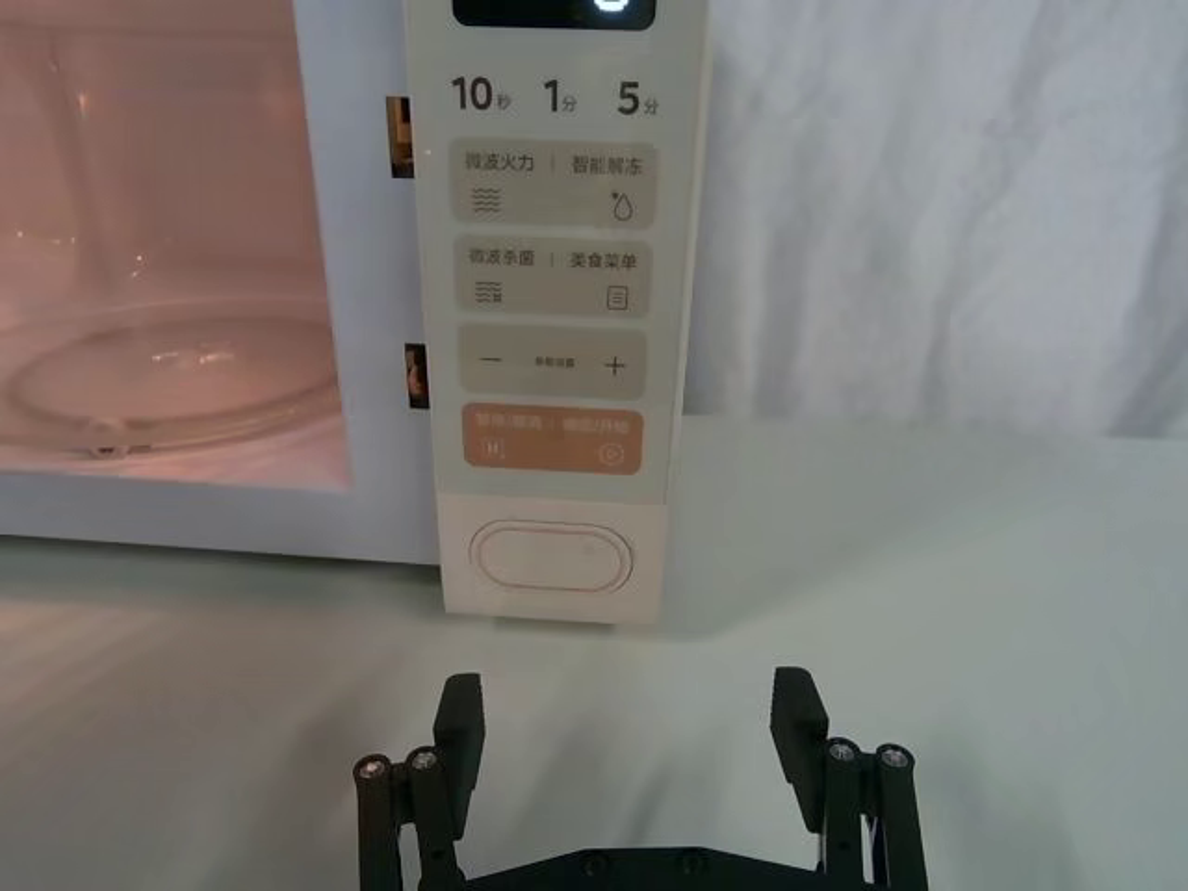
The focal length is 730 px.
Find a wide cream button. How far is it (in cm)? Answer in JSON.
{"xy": [559, 555], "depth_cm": 25.9}
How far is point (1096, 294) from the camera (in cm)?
51.6
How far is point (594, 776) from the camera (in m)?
0.228
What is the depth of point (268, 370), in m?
0.395
